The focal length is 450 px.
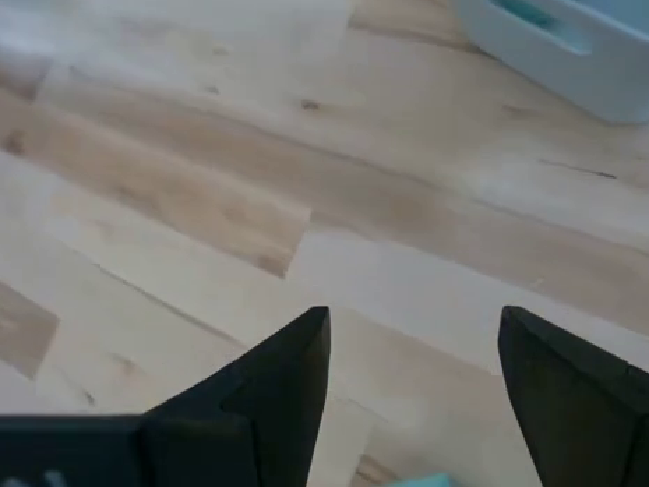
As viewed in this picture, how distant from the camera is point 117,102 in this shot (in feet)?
1.136

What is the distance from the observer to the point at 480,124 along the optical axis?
0.777 ft

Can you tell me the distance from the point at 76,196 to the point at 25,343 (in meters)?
0.109

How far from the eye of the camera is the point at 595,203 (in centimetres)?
20.7

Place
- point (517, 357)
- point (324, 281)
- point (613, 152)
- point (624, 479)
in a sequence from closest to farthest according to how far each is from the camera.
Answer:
point (624, 479)
point (517, 357)
point (613, 152)
point (324, 281)

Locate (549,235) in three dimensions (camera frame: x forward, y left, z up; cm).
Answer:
(21.4, -11.1, 0.4)

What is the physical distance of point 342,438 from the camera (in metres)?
0.237

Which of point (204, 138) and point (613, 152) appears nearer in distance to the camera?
point (613, 152)

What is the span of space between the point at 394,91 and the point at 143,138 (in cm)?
18.0

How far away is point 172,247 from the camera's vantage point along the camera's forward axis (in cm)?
30.3

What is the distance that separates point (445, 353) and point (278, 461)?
0.168m

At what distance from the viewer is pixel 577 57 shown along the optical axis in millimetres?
177

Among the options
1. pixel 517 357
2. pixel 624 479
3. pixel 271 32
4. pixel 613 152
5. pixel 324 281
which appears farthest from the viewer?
pixel 271 32

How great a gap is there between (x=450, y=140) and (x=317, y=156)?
0.078 meters

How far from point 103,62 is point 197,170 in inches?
5.22

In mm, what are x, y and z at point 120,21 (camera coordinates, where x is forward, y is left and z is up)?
(361, 152, 167)

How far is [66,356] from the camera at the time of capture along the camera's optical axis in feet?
1.055

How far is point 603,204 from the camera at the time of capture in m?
0.206

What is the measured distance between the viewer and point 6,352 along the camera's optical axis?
34.4 centimetres

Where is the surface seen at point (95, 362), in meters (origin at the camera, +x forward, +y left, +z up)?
(0.311, 0.148, -0.078)

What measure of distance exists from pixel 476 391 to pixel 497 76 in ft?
0.544

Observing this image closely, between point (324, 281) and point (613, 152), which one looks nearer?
point (613, 152)
